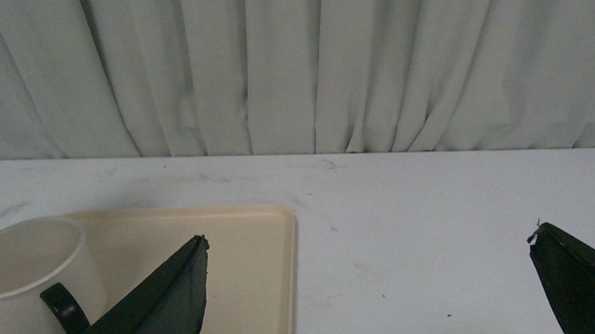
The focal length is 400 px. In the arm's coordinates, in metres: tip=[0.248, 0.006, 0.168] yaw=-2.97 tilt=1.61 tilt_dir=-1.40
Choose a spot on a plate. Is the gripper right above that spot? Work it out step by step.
Plate: at (231, 273)
Spot straight below the gripper: below the picture
Error right in the picture ≈ -0.110 m
Error up in the picture ≈ 0.240 m
Picture right, in the arm's axes = (cos(yaw), sin(yaw)) = (cos(-2.97), sin(-2.97)) = (-0.985, -0.171)
Picture up, in the arm's axes = (-sin(yaw), cos(yaw)) = (0.171, -0.985)
Move = error right · picture right + error up · picture up = -0.110 · (-0.985, -0.171) + 0.240 · (0.171, -0.985) = (0.149, -0.218) m
New position = tip + move = (0.248, 0.006) + (0.149, -0.218) = (0.397, -0.212) m
Length of the move = √(0.149² + (-0.218)²) = 0.264 m
Lined up (within 0.02 m)? 0.264 ≥ 0.02, so no
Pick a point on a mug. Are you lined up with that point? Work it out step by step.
Mug: at (39, 265)
Spot straight below the gripper: below the picture
Error right in the picture ≈ -0.290 m
Error up in the picture ≈ 0.214 m
Picture right, in the arm's axes = (cos(yaw), sin(yaw)) = (cos(-2.97), sin(-2.97)) = (-0.985, -0.171)
Picture up, in the arm's axes = (-sin(yaw), cos(yaw)) = (0.171, -0.985)
Move = error right · picture right + error up · picture up = -0.290 · (-0.985, -0.171) + 0.214 · (0.171, -0.985) = (0.322, -0.161) m
New position = tip + move = (0.248, 0.006) + (0.322, -0.161) = (0.570, -0.155) m
Length of the move = √(0.322² + (-0.161)²) = 0.360 m
Lined up (within 0.02 m)? 0.360 ≥ 0.02, so no
